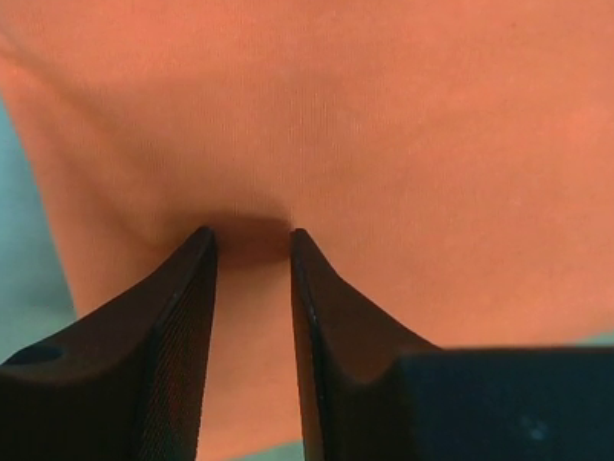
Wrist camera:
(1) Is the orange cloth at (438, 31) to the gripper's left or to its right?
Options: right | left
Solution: right
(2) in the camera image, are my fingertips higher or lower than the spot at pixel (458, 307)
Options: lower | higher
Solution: higher
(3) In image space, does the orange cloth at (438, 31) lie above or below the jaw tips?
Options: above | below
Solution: above
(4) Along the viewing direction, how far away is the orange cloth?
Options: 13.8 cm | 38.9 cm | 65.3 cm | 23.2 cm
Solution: 13.8 cm
